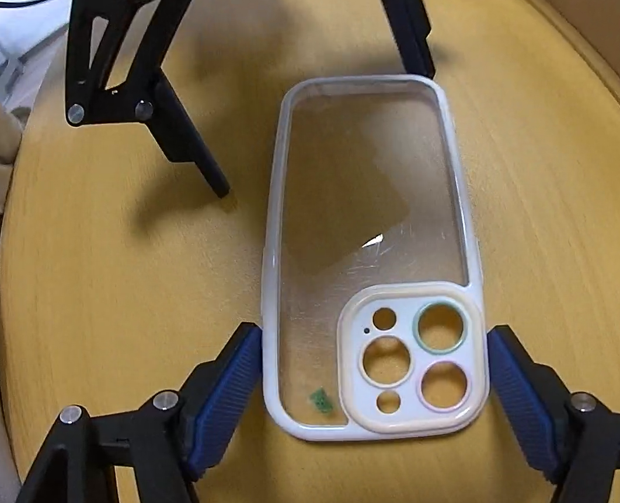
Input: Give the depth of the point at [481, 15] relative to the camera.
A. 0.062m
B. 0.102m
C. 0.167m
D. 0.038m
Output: C. 0.167m
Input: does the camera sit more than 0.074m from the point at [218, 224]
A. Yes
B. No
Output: A. Yes
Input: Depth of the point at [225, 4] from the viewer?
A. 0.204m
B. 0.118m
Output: A. 0.204m
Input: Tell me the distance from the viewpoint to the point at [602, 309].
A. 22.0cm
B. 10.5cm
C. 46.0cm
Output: B. 10.5cm
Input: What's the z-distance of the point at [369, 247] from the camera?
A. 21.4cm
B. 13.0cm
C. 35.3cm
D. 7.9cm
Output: B. 13.0cm
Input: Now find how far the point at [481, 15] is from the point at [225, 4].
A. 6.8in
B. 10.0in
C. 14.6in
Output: A. 6.8in
